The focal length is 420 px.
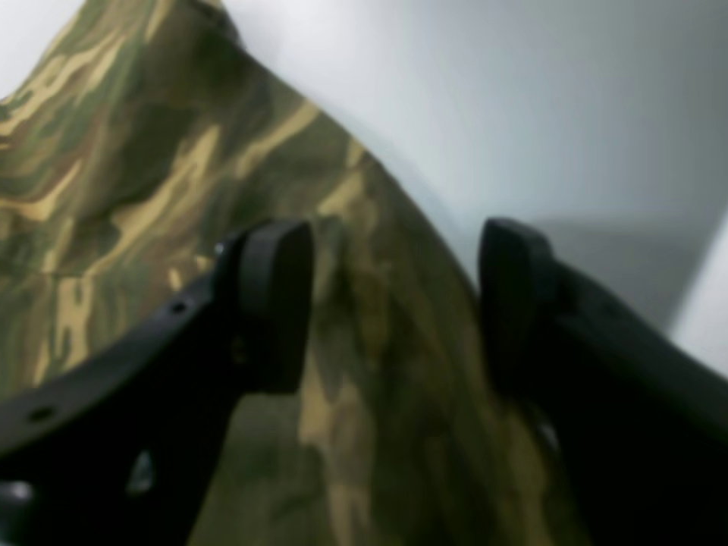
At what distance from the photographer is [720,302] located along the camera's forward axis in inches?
3.69

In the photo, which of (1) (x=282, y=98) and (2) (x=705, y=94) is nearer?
(2) (x=705, y=94)

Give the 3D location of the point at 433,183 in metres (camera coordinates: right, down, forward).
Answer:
(0.022, -0.028, 0.131)

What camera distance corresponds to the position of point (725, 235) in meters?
0.10

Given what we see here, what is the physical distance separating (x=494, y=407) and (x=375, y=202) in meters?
0.06

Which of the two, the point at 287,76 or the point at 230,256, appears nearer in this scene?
the point at 230,256

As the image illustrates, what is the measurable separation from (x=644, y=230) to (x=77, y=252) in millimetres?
200

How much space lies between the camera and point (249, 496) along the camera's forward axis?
0.12 m

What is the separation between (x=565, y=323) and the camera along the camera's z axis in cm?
7.0

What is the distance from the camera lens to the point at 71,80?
22.2 centimetres

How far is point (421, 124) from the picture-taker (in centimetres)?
13.6

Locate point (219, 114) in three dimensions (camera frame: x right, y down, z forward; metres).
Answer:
(-0.053, -0.059, 0.159)

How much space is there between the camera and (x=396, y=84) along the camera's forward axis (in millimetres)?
143

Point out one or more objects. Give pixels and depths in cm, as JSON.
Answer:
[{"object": "T-shirt", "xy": [134, 198], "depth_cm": 16.6}]

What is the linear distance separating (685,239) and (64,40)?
0.993 ft

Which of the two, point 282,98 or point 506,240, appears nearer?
point 506,240

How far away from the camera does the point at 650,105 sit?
107 millimetres

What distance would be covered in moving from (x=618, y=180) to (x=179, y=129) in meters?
0.15
